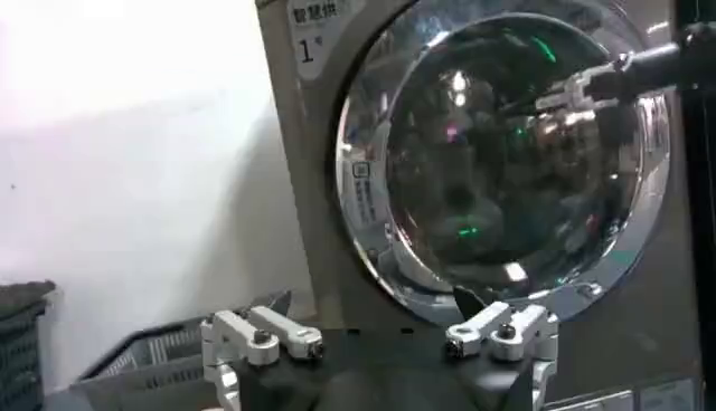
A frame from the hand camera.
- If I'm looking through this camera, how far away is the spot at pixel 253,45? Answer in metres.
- It's about 1.289 m away.
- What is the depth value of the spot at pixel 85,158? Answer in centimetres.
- Somewhere near 134.8 cm.
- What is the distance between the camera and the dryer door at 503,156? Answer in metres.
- Around 0.594 m.
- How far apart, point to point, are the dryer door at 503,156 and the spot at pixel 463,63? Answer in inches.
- Around 6.4 in, point to point.
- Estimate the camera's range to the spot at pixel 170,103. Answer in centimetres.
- Around 131.7 cm.
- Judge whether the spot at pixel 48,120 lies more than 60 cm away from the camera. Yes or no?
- Yes.
